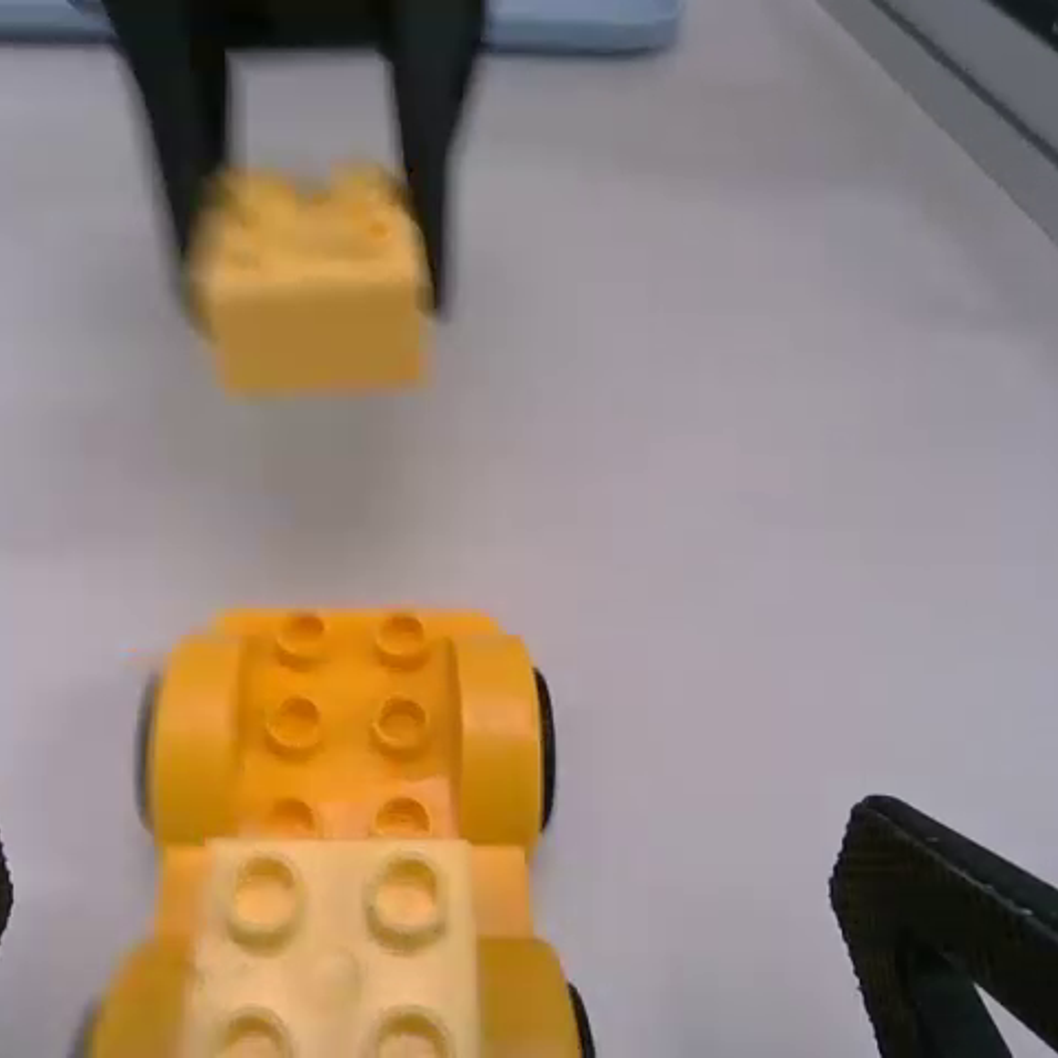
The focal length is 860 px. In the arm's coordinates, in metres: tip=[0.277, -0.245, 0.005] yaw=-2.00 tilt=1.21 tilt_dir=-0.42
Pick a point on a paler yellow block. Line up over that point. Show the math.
Paler yellow block: at (336, 948)
Spot straight below the gripper: (425, 879)
Gap right in the image ≈ -0.010 m
Gap up in the image ≈ -0.008 m
Image right, in the arm's axes = (cos(yaw), sin(yaw)) = (cos(-2.00), sin(-2.00)) = (-0.416, -0.909)
Image up, in the arm's axes = (-sin(yaw), cos(yaw)) = (0.909, -0.416)
Move = gap right × image right + gap up × image up = -0.010 × (-0.416, -0.909) + (-0.008) × (0.909, -0.416) = (-0.003, 0.012) m
Target = tip + move = (0.277, -0.245) + (-0.003, 0.012) = (0.274, -0.233) m
Length of the move = √((-0.003)² + 0.012²) = 0.012 m
Lined up before the move (within 0.02 m)? 0.012 < 0.02, so yes
